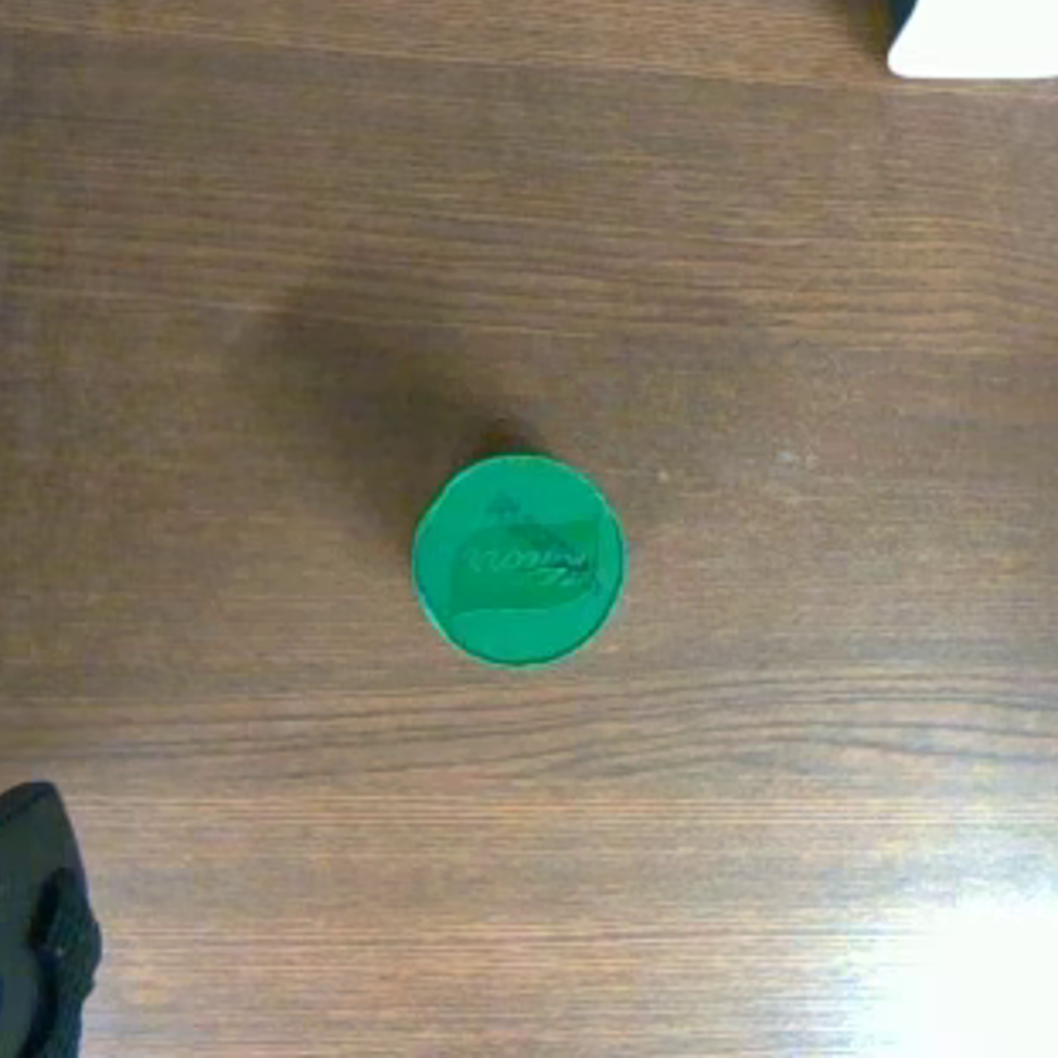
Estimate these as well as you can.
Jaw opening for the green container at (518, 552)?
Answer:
I'd say 0.064 m.
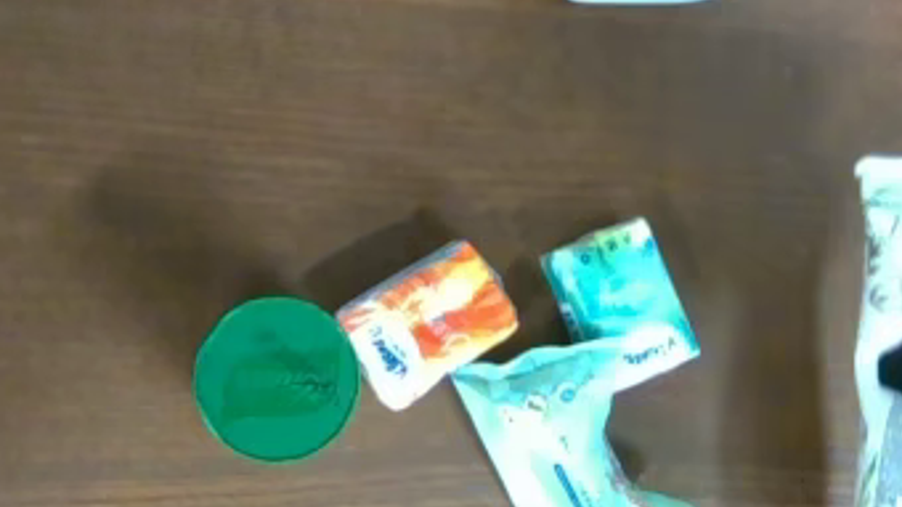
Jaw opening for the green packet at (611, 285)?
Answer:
I'd say 0.055 m.
